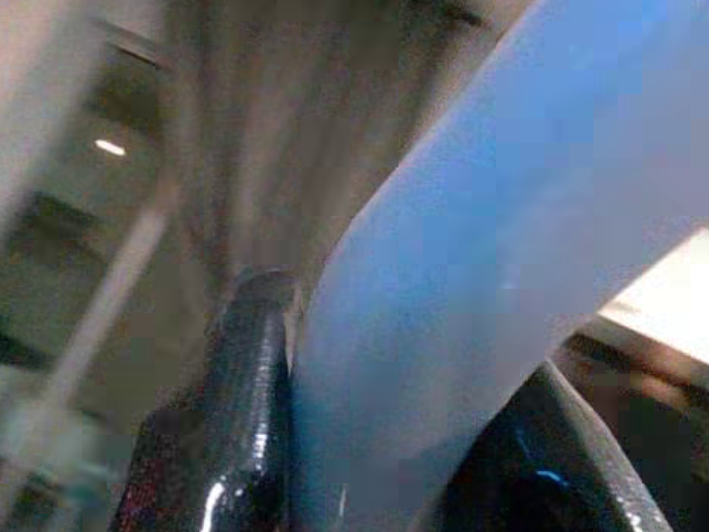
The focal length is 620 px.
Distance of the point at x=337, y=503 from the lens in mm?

The camera is 69 millimeters from the point at x=337, y=503.

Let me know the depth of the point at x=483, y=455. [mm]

Estimated at 65 millimeters.

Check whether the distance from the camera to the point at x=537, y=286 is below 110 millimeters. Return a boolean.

true

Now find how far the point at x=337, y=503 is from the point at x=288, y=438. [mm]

Just about 12 millimeters.

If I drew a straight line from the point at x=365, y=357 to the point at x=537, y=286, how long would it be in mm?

The distance is about 18 millimeters.

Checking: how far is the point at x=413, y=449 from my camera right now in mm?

Looks like 65 millimeters.

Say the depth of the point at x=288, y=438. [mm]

It's roughly 62 millimeters from the lens.

